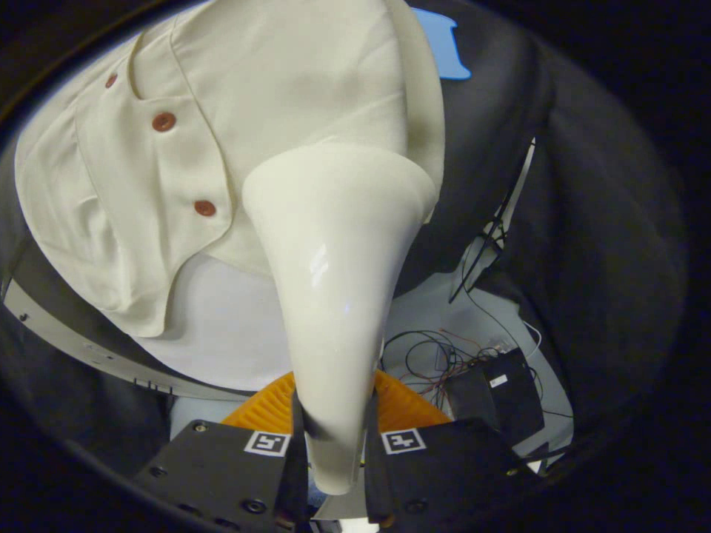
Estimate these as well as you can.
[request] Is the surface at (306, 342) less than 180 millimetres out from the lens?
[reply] yes
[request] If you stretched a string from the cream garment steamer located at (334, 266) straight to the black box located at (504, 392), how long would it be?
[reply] 715 millimetres
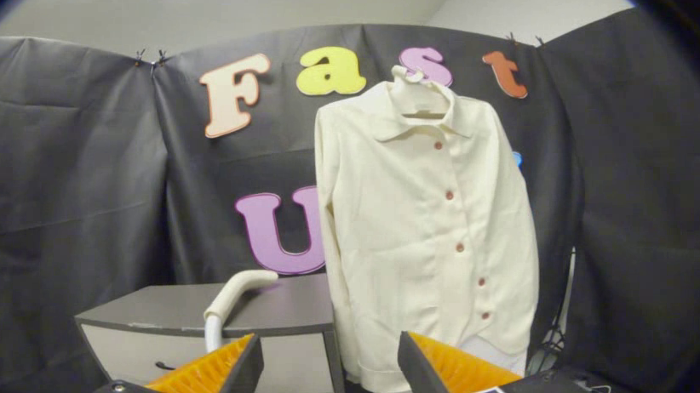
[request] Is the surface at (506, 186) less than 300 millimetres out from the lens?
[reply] no
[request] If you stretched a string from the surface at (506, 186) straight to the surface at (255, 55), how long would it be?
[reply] 933 millimetres
